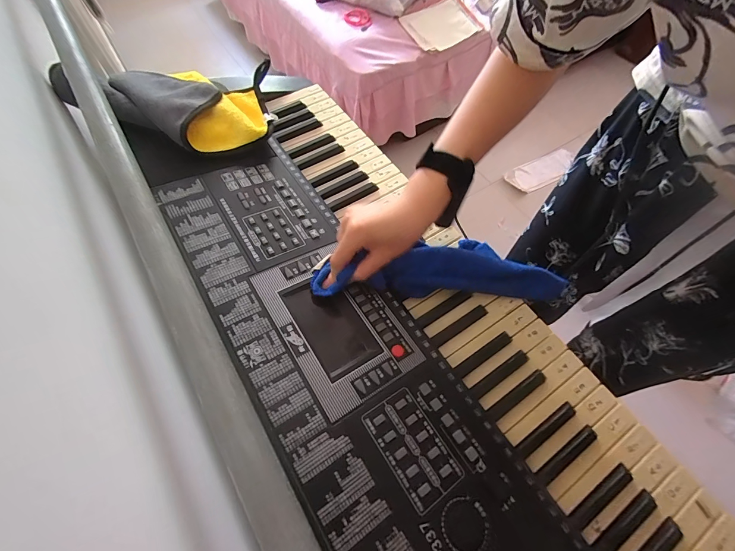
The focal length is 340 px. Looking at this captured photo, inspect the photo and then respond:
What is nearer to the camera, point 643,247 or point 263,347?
point 263,347

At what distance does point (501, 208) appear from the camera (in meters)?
1.480

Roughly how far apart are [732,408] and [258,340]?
5.001 feet

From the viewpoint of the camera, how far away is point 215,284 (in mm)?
348

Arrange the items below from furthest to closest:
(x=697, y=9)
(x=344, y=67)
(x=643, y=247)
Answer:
(x=344, y=67) > (x=643, y=247) > (x=697, y=9)

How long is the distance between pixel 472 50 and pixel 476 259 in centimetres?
136.7

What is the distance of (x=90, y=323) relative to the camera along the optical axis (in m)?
1.551

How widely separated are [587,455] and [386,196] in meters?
0.382

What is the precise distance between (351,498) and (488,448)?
130 millimetres

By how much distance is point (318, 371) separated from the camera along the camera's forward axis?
0.316 m

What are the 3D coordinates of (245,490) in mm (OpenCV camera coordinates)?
(-68, 121, 189)

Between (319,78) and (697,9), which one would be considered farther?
(319,78)

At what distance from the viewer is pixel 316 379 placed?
0.312 m

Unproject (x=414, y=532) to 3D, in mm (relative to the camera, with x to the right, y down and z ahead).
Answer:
(36, 200, 261)

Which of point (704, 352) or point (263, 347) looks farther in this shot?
point (704, 352)

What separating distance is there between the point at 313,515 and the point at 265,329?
6.34 inches

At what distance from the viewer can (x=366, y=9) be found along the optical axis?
4.173ft

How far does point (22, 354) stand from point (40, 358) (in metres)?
0.057

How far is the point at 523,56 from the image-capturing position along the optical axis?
29.9 centimetres

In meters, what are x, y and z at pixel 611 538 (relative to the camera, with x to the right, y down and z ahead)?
(0.219, 0.238, 0.304)

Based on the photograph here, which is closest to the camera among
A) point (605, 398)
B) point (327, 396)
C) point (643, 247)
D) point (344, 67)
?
point (327, 396)

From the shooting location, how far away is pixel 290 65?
1551 mm

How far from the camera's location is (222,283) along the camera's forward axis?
1.150 ft
